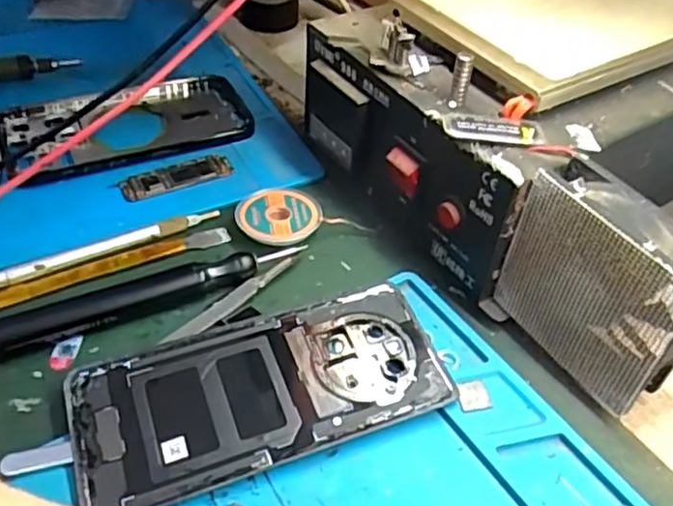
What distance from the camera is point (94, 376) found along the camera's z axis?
0.962ft

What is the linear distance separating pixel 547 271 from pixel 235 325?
143 mm

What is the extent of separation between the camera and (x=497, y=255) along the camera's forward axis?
12.17 inches

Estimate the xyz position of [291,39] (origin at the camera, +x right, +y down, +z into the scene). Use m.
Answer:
(-0.033, -0.156, 0.487)

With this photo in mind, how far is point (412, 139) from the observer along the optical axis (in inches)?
12.65

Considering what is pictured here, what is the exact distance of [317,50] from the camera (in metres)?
0.36

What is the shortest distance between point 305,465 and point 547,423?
4.09 inches

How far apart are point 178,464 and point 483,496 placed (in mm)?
120

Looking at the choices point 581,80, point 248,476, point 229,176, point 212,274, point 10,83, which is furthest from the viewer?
point 10,83

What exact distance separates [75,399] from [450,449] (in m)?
0.16

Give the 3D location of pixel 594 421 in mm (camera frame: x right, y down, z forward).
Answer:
(114, 74, 297)

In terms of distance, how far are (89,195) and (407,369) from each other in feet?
0.69

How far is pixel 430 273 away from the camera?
354 millimetres

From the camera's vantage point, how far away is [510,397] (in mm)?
298

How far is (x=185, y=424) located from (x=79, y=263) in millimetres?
115

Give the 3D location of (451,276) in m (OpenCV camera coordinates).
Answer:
(0.059, 0.012, 0.343)

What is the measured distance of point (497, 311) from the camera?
1.069 ft

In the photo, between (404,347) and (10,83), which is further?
(10,83)

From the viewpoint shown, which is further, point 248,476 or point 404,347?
point 404,347

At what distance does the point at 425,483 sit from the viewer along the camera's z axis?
270mm

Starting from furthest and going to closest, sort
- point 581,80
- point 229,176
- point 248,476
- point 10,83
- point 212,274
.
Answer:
point 10,83 > point 229,176 > point 212,274 > point 581,80 > point 248,476

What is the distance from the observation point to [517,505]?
0.26 meters

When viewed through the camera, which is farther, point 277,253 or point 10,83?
point 10,83
